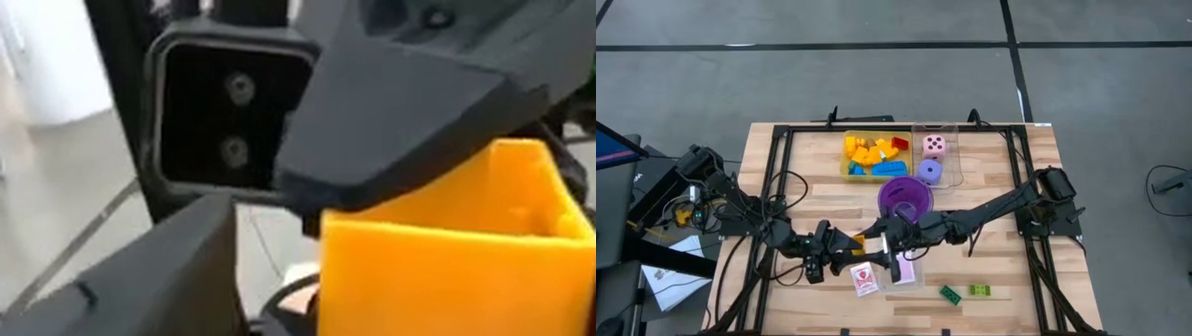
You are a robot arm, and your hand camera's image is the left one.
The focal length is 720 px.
- the spot at [358, 164] distance from viewpoint: 9 cm
- more remote of the spot at [69, 266] and the brick at [458, 310]: The spot at [69, 266]
- true distance the spot at [358, 164] to the brick at [458, 310]: 2 cm
